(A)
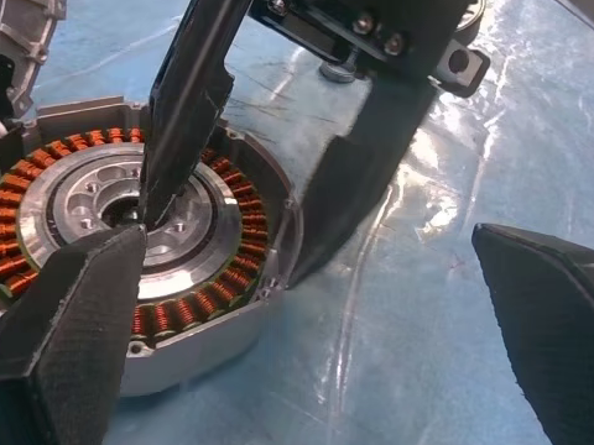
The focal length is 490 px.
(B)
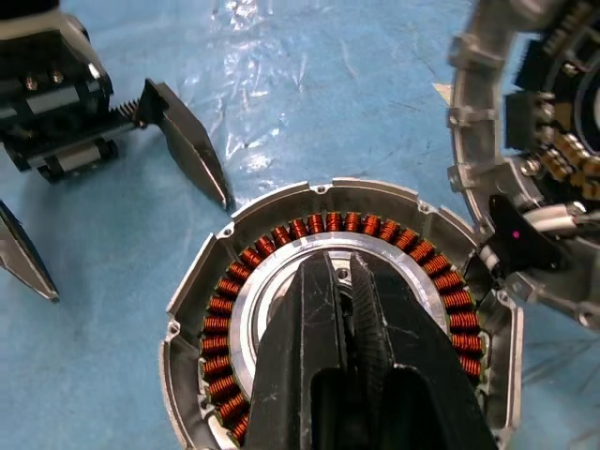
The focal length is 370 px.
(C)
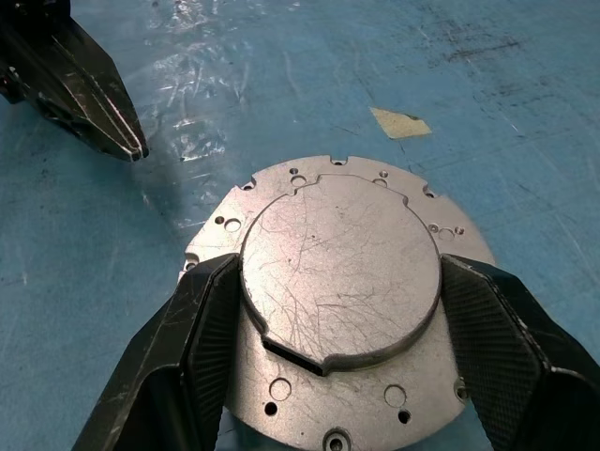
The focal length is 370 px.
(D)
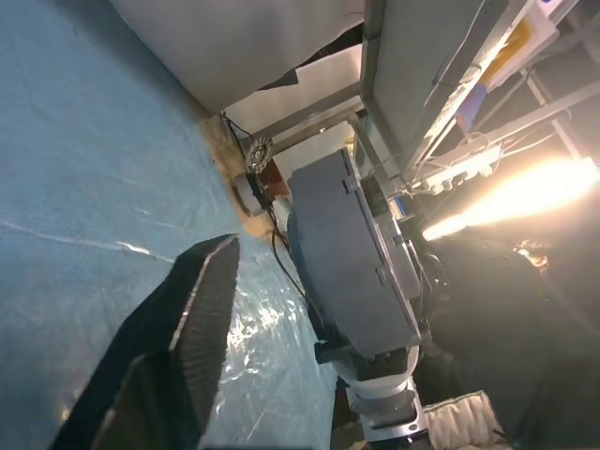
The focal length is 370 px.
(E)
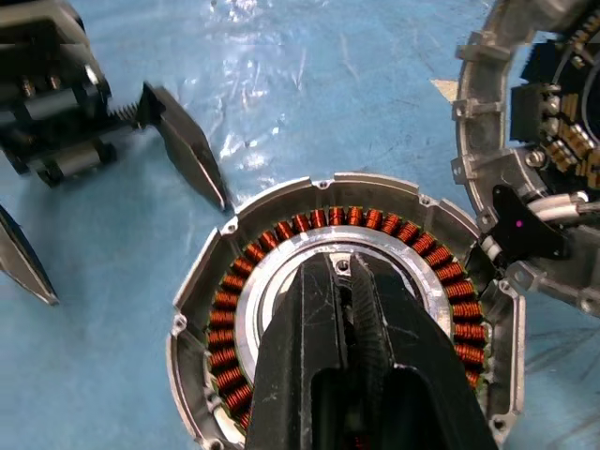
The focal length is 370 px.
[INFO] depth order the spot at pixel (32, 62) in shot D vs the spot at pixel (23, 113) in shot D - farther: The spot at pixel (32, 62) in shot D
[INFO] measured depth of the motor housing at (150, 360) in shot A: 10.7 centimeters
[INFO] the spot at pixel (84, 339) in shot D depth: 19.0 centimeters
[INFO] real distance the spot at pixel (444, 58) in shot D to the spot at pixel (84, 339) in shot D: 61.1 centimeters
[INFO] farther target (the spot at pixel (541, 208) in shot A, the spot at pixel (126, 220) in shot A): The spot at pixel (541, 208) in shot A
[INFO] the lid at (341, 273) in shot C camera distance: 9.4 centimeters
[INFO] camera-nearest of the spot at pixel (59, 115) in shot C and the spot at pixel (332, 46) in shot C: The spot at pixel (59, 115) in shot C
